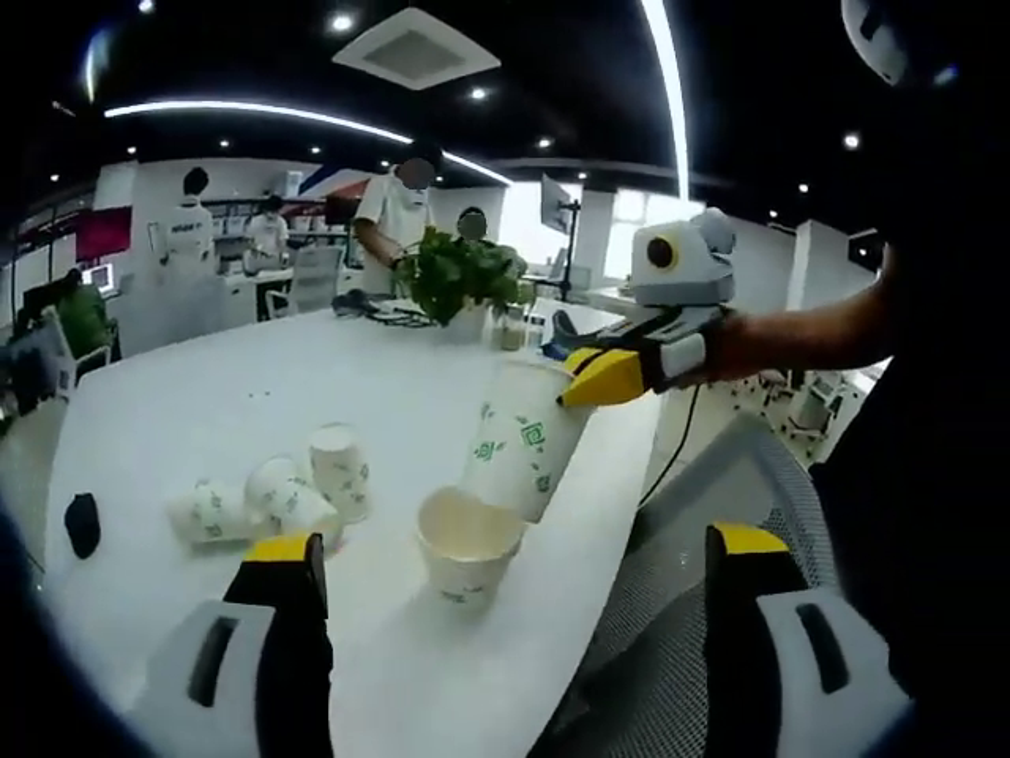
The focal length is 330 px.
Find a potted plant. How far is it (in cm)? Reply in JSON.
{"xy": [458, 277], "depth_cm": 80.4}
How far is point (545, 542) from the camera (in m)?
0.307
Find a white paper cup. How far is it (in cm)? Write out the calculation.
Position in the image: (527, 438)
Edge pixels: (494, 504), (556, 364)
Size in pixels = √((556 - 494)² + (504 - 364)²) = 153 px
Real size ≈ 8.4 cm
Depth = focal length × real size / size in pixels = 330 × 8.4 / 153 = 18.1 cm
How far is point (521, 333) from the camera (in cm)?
94.4
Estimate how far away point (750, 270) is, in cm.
420.0
